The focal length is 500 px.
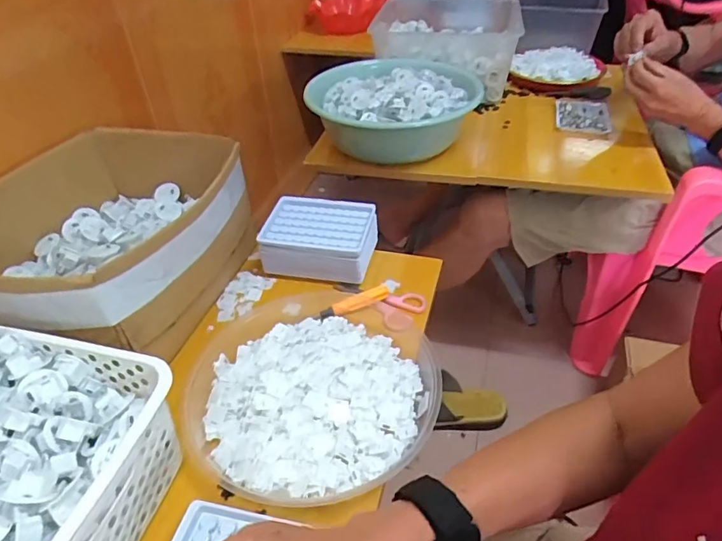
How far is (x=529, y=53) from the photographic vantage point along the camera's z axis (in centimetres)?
118.0

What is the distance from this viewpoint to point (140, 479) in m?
0.382

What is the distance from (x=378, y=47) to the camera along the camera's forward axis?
1010 mm

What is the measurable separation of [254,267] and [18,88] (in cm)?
46.0

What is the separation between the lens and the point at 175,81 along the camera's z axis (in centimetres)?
102.2

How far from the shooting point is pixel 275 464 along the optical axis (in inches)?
17.03

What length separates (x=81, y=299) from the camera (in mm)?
438

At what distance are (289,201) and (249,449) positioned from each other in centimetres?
33.8

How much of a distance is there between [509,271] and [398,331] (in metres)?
0.630

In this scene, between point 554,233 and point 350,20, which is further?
point 350,20

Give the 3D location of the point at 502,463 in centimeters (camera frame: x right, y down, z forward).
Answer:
(9.4, 12.8, 33.2)

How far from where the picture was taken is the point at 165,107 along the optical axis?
1073 millimetres

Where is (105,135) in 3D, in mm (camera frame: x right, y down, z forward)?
(-317, -169, 638)

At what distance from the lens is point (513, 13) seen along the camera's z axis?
46.23 inches

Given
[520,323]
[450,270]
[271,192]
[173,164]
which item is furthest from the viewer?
[271,192]

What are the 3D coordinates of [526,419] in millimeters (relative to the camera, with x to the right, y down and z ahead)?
(349, 314, 1055)

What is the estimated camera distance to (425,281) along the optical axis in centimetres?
67.4

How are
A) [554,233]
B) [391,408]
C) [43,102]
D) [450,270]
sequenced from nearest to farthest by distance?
[391,408], [43,102], [554,233], [450,270]

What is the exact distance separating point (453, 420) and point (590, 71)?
82.3 centimetres

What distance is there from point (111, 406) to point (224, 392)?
0.366 feet

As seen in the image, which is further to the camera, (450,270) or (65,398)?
(450,270)

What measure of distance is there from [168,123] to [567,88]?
0.852 meters

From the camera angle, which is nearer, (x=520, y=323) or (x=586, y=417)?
(x=586, y=417)
